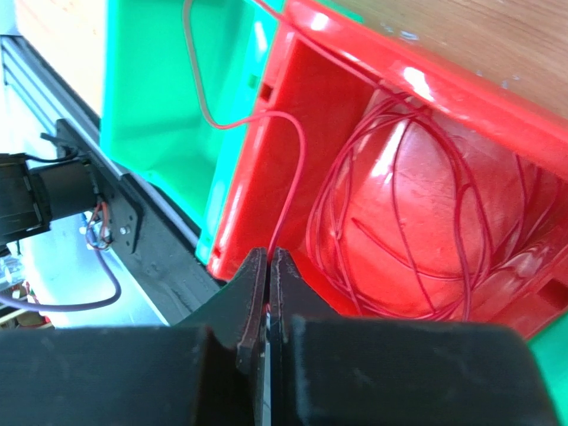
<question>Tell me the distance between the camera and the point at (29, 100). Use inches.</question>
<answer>21.4 inches</answer>
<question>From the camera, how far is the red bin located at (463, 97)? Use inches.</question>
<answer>4.1 inches</answer>
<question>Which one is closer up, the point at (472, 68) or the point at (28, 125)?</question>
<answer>the point at (472, 68)</answer>
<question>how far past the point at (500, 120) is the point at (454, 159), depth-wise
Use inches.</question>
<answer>3.3 inches</answer>
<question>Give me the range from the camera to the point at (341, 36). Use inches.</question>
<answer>4.7 inches</answer>
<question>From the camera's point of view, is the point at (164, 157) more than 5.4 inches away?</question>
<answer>yes</answer>
